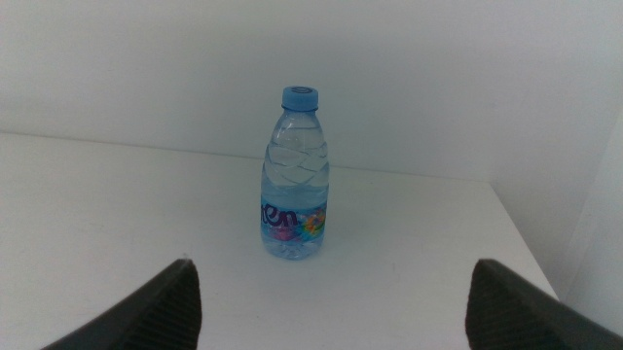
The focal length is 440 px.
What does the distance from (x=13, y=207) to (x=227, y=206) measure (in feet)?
0.748

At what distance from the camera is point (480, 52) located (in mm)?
582

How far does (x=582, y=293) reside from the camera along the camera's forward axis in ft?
2.096

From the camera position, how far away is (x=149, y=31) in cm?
60.8

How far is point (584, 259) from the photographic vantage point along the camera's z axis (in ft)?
2.109

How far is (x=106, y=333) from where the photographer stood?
7.8 cm

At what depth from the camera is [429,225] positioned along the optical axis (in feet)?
1.765

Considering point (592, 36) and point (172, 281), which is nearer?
point (172, 281)

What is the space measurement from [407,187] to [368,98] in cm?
13.7

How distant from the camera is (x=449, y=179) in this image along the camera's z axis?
2.183ft

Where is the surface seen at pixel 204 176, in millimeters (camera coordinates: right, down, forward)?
(-144, 3, 597)

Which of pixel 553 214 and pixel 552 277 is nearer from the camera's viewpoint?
pixel 553 214

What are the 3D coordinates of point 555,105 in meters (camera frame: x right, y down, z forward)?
(0.332, -0.094, 0.603)

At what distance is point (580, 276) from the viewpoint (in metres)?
0.649

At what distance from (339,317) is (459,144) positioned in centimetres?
36.3

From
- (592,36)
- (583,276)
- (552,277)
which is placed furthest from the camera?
(552,277)

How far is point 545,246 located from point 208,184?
1.738 feet
